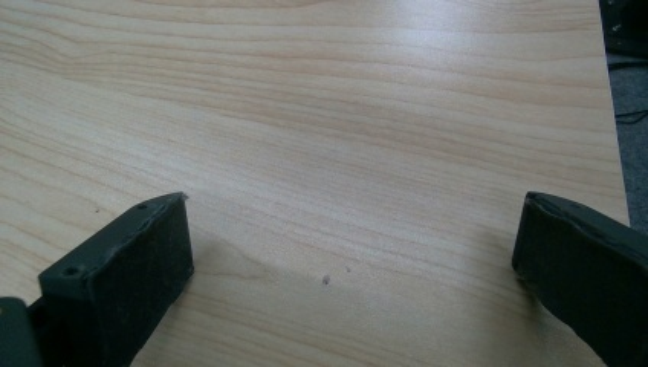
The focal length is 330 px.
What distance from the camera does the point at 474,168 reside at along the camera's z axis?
0.354 ft

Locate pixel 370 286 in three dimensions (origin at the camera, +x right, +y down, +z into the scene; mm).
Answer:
(13, 29, 92)

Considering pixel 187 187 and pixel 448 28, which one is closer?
pixel 187 187

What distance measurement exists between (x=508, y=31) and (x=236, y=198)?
12.7cm

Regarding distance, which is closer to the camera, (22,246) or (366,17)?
(22,246)

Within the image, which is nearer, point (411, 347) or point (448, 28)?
point (411, 347)

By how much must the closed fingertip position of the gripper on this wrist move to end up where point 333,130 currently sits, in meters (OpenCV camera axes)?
(-0.005, -0.025, 0.003)

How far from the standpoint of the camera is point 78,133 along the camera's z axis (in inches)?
4.65

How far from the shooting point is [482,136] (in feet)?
0.371

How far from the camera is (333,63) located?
13.0 cm

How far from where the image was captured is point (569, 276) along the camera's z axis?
2.60 inches

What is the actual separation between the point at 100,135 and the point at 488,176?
13.4cm

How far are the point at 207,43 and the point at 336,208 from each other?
9.1cm

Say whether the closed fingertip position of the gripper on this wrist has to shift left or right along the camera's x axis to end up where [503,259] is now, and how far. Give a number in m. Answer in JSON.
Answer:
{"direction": "right", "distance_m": 0.043}

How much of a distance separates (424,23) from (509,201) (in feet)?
0.271

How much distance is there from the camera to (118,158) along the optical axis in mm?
113

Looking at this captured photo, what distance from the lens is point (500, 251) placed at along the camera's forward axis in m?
0.095

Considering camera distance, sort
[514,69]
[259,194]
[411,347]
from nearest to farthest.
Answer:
1. [411,347]
2. [259,194]
3. [514,69]

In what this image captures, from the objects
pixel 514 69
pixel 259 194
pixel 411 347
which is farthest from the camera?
pixel 514 69

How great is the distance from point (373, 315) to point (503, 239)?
0.045 metres

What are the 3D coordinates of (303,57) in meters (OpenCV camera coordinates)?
(-0.008, -0.050, 0.132)

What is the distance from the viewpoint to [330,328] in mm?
88

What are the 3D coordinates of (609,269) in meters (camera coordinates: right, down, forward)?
(0.050, 0.015, 0.058)

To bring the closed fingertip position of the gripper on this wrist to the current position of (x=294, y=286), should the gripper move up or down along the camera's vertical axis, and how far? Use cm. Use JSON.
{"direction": "down", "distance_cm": 2.2}

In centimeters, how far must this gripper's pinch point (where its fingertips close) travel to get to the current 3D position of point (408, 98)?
4.4

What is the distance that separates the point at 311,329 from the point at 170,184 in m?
0.064

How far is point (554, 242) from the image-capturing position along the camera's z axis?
0.069m
